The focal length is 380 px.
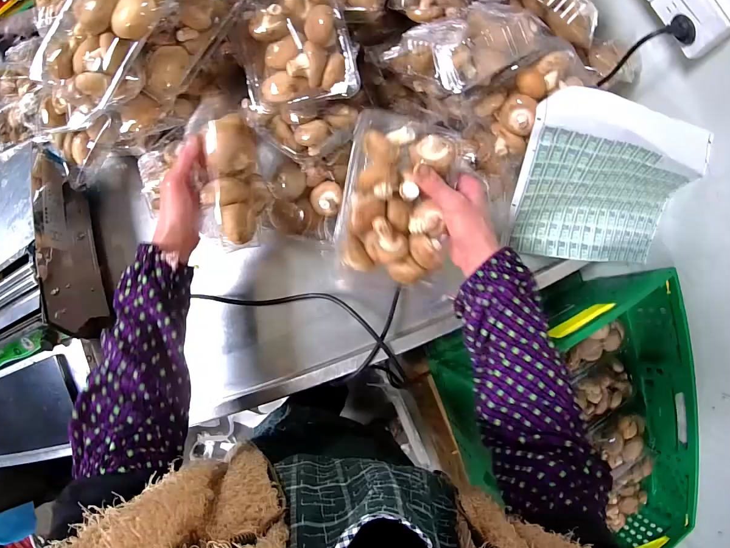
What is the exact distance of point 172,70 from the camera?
14.12 inches

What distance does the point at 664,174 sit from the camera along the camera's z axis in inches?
15.18

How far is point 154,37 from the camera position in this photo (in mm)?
337

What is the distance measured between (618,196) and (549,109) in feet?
0.673

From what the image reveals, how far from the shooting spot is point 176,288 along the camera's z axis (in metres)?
0.351

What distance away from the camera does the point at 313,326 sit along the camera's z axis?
0.522 metres

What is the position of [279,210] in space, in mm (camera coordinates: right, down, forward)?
(-112, -84, 480)

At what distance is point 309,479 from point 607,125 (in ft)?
1.575

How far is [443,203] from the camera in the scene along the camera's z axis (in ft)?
1.184

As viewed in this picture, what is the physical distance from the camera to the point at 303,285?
1.659 feet

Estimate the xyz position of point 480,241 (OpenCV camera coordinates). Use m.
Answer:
(0.116, -0.033, 0.364)

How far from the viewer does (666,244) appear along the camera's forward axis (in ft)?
1.537

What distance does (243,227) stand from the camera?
1.285ft

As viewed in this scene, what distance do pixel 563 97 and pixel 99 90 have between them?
0.499 m

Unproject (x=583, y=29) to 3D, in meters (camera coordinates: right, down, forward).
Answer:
(0.255, -0.275, 0.305)
